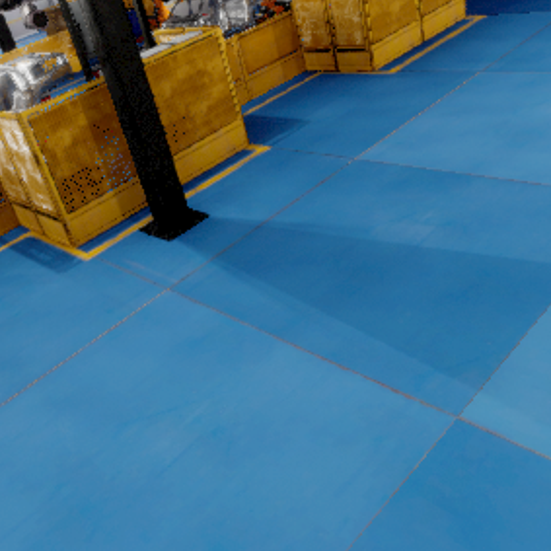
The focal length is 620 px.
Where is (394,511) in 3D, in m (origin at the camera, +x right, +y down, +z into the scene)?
(0.83, 1.69, 4.76)

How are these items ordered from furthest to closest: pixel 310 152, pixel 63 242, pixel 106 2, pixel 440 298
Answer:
pixel 310 152
pixel 63 242
pixel 106 2
pixel 440 298

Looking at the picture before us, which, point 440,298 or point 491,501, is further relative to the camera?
point 440,298

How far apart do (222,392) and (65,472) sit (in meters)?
1.62

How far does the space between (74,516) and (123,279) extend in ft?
12.3

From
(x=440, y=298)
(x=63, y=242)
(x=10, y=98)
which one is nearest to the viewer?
(x=440, y=298)

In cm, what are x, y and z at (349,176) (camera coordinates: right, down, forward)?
(109, -156, 962)

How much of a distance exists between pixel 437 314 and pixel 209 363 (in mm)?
2376

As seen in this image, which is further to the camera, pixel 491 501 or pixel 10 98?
pixel 10 98

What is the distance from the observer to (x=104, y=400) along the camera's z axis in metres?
6.41

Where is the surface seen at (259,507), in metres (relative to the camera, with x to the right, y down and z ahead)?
(-0.15, 1.78, 4.99)

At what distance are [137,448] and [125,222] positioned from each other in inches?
198

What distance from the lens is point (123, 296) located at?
8.03 metres

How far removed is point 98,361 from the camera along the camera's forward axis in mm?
6987

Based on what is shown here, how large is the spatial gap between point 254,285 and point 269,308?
57 centimetres

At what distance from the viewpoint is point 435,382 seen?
5.73m

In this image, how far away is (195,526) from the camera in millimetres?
4954

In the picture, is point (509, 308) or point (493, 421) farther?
point (509, 308)

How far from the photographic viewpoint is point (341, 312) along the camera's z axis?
6835 millimetres

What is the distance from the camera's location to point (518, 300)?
21.1 feet

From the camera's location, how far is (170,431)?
5.86m

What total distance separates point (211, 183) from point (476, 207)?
4442 mm

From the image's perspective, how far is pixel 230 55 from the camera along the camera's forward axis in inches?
527
